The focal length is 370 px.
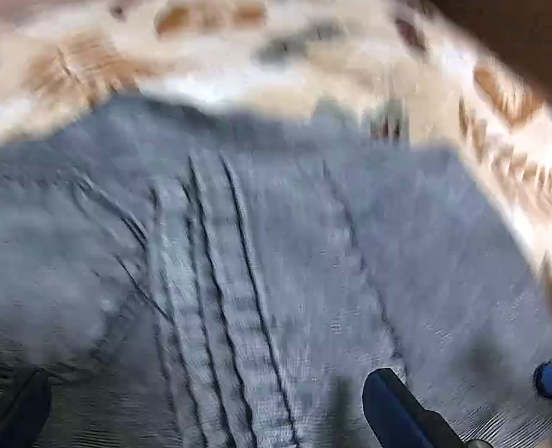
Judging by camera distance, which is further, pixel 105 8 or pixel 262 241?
pixel 105 8

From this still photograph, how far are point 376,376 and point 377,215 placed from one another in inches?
3.39

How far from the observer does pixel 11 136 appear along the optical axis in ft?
0.640

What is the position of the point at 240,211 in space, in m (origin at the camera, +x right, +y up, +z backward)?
(-0.015, 0.005, -0.153)

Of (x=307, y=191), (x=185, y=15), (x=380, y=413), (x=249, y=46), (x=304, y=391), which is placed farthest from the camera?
(x=185, y=15)

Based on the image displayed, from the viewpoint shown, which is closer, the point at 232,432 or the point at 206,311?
the point at 232,432

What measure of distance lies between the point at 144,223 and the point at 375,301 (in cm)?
10.2

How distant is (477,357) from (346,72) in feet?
0.799

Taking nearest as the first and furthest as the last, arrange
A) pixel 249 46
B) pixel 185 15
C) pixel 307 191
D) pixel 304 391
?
pixel 304 391 < pixel 307 191 < pixel 249 46 < pixel 185 15

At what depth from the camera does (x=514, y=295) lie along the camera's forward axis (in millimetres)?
160

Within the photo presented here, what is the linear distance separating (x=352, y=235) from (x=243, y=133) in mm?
82

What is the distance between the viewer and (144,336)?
0.398 ft

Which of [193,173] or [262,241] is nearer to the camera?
[262,241]

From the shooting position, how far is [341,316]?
13.7 cm

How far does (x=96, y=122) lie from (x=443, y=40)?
478mm

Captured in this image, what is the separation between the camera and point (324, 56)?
312 millimetres

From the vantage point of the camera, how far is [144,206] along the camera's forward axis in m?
0.157

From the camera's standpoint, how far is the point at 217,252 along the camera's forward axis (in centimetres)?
14.2

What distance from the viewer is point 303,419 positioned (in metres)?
0.109

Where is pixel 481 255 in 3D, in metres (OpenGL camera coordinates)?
(0.109, -0.013, -0.172)

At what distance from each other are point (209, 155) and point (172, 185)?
28 millimetres

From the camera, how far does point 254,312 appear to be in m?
0.130

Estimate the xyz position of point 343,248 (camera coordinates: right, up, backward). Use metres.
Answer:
(0.029, -0.010, -0.155)
